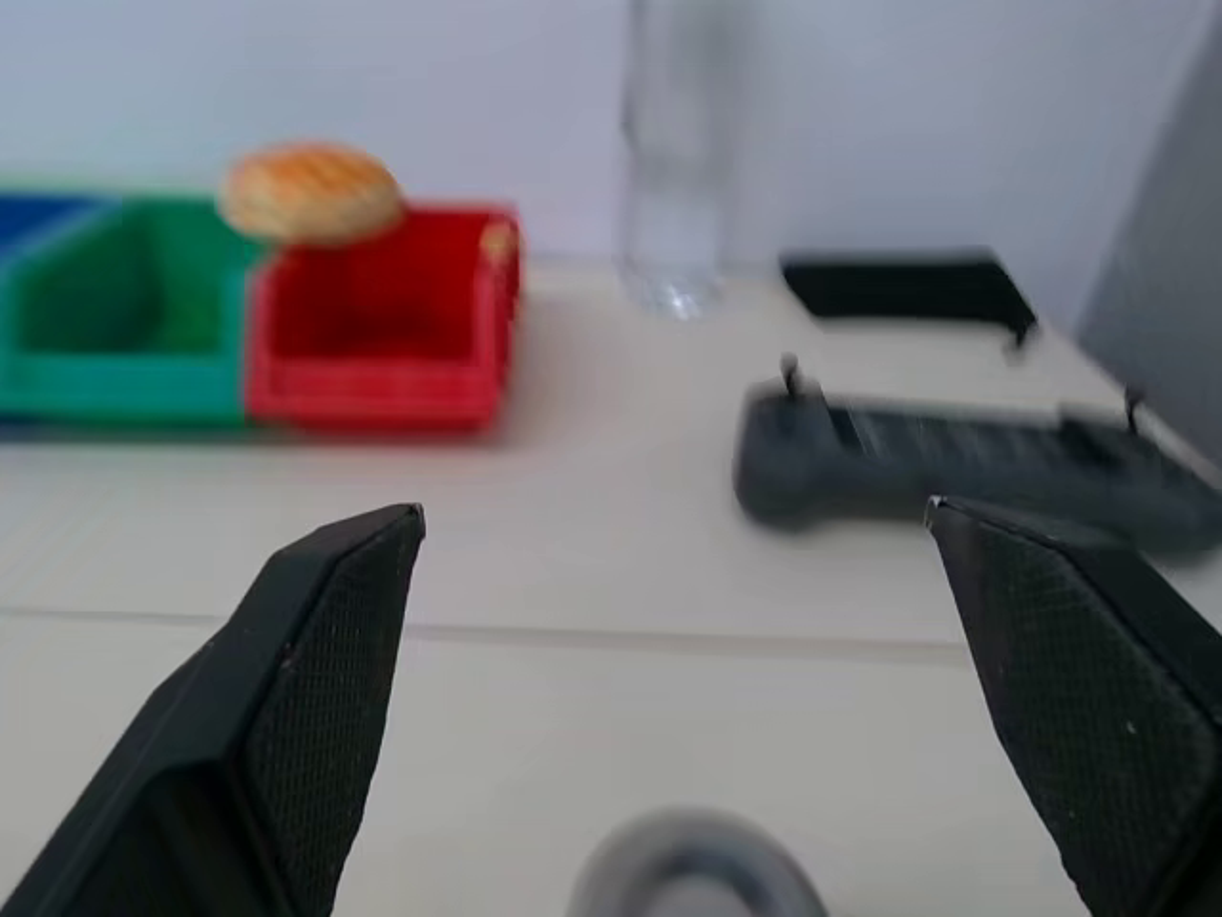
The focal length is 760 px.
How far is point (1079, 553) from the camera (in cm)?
7.6
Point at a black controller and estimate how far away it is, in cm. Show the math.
Position in the image: (816, 459)
Endpoints: (741, 440), (1183, 467)
Apparent size = √((1183 - 741)² + (467 - 440)²) = 443 px
Actual size ≈ 21.3 cm
Depth = focal length · actual size / apparent size = 760 · 21.3 / 443 = 36.5 cm
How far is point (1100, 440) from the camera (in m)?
0.368
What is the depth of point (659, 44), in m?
0.511
